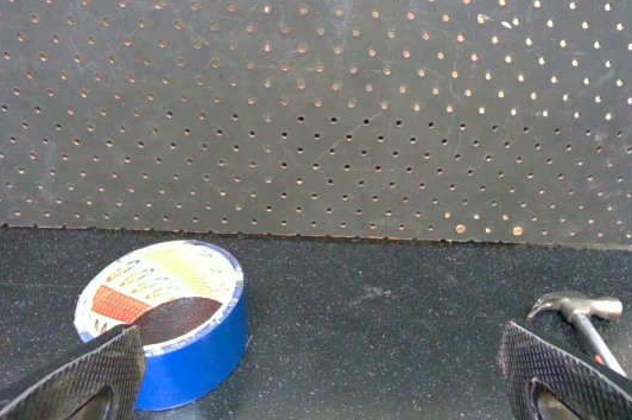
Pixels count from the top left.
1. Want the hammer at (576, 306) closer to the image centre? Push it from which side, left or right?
Right
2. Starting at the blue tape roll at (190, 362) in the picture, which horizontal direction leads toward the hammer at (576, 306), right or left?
Right
